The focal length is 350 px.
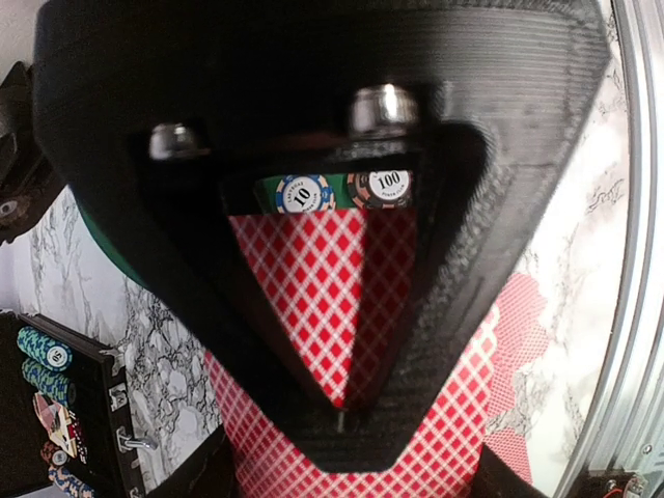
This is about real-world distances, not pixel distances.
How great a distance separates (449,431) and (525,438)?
23.4 cm

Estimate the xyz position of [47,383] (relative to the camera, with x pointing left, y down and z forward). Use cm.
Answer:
(35.3, 15.5, 30.3)

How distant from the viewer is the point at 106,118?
3.0cm

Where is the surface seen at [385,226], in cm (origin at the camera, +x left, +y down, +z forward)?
(-0.9, -0.5, 6.4)

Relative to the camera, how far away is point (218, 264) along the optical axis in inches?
1.81

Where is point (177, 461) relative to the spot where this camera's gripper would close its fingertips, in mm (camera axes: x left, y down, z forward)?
(176, 171, 217)

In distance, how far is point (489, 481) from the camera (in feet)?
0.20

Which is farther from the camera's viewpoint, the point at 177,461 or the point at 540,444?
the point at 177,461

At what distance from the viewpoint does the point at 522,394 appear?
0.23 metres

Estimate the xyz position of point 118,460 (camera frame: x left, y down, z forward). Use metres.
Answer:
(0.245, 0.228, 0.292)

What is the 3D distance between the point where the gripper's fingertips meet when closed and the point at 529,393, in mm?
202

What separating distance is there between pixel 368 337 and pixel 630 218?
25.4cm

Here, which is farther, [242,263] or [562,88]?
[242,263]

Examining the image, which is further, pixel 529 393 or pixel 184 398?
pixel 184 398

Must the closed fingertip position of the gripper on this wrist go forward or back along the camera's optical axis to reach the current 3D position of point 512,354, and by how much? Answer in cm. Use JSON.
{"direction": "forward", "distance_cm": 13.3}

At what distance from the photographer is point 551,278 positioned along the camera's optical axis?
0.22 meters

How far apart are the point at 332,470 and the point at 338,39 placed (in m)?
0.07

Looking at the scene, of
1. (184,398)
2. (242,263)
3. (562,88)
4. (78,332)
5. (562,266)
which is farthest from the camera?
(78,332)

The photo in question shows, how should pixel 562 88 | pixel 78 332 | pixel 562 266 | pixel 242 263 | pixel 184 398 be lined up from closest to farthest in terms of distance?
pixel 562 88 < pixel 242 263 < pixel 562 266 < pixel 184 398 < pixel 78 332

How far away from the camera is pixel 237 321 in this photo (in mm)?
45

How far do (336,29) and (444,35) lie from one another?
0.01 meters

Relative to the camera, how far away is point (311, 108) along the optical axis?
3.2cm

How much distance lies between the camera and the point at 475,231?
0.125 feet

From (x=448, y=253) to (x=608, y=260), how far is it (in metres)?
0.25

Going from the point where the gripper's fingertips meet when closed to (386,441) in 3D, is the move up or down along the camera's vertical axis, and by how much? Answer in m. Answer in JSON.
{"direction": "up", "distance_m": 0.020}

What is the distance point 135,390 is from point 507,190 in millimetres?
397

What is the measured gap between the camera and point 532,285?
22.0cm
